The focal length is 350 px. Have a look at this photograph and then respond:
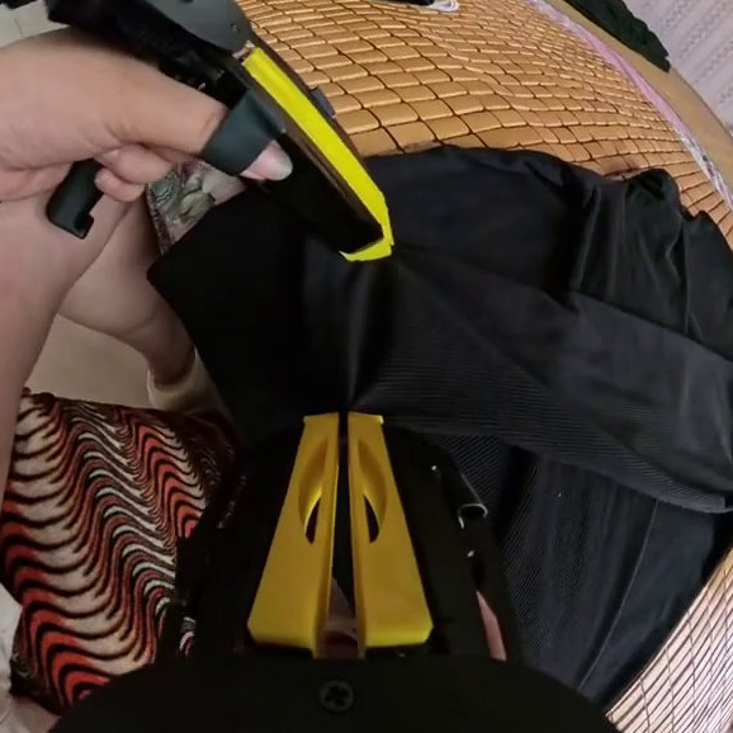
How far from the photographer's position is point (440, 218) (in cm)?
21.4

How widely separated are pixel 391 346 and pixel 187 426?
10.38 inches

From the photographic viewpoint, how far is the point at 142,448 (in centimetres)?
22.7

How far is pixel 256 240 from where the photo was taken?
18.8cm

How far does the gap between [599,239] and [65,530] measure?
0.392 meters

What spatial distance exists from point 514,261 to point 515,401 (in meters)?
0.100

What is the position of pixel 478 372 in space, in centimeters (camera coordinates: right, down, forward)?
(5.5, 0.2, 17.0)

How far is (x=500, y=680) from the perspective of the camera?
0.039 metres

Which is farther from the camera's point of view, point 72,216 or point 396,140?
point 396,140

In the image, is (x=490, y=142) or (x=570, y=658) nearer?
(x=570, y=658)

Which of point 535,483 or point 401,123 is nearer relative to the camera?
point 535,483

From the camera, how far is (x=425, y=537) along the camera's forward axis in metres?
0.071

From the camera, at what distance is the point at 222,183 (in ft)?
0.674

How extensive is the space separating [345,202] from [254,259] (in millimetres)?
74

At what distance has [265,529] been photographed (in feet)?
0.233

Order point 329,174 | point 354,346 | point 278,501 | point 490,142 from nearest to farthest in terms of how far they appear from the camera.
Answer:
1. point 278,501
2. point 329,174
3. point 354,346
4. point 490,142

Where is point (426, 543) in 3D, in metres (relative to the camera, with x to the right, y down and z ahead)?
(0.014, 0.038, 0.070)

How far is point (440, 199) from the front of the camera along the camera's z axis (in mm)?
218

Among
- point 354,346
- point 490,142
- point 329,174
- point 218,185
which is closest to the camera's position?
point 329,174

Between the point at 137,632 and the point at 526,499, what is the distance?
0.219 meters

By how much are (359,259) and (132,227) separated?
204 millimetres

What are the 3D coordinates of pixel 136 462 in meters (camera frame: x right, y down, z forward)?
(-0.163, 0.064, 0.210)

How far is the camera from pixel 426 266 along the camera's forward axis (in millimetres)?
195
